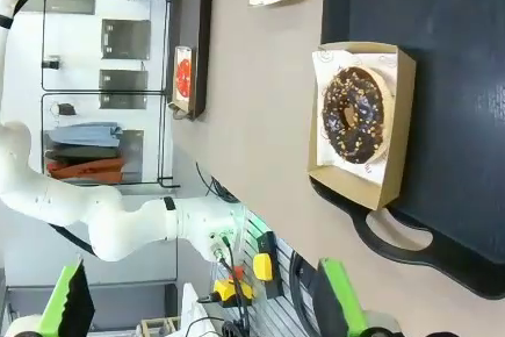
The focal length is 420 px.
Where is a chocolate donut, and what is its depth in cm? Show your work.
Pixel: (358, 99)
Edge pixels: (356, 67), (356, 163)
Apparent size = 163 - 67 = 96 px
Physical size ≈ 8.9 cm
Distance = focal length × physical size / apparent size = 420 × 8.9 / 96 = 38.9 cm
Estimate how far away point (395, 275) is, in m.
0.365
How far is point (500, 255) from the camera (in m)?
0.246
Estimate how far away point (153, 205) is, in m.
1.098
